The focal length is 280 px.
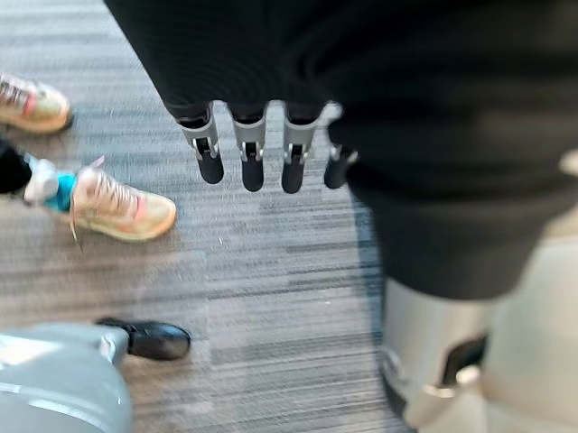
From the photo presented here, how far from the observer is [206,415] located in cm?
52.1

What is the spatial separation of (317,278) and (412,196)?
0.549 metres

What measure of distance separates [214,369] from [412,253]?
564mm

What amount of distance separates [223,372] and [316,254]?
29.1 cm

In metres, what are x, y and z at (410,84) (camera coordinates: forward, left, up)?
(0.048, -0.020, 0.025)

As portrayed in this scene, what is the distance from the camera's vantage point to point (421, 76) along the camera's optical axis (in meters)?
0.046

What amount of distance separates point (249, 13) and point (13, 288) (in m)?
0.678

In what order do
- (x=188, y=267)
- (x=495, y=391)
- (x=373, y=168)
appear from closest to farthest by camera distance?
(x=373, y=168)
(x=495, y=391)
(x=188, y=267)

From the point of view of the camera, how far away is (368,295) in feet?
1.997

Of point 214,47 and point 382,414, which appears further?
point 382,414

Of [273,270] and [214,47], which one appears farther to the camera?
[273,270]

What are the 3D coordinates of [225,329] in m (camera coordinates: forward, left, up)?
(0.552, 0.135, -0.189)

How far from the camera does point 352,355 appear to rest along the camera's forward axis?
0.583m

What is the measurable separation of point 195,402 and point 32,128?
0.606 m

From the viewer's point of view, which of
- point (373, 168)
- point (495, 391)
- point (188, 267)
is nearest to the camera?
point (373, 168)

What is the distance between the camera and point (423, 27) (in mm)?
42

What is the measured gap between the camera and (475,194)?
5.3 cm

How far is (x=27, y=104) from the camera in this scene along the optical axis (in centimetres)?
53.4

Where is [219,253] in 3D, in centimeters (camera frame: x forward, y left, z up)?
(57.5, 15.4, -4.1)

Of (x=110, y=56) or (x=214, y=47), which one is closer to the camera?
(x=214, y=47)

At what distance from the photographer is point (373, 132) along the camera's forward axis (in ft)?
0.188

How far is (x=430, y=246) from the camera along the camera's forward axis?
6.3cm

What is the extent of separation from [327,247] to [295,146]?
475 millimetres
